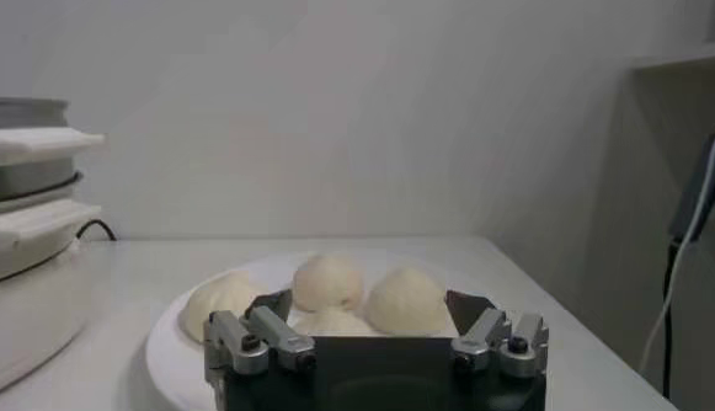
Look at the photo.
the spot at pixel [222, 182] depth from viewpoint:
657 mm
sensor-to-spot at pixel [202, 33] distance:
607 mm
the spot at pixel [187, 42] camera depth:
610 mm
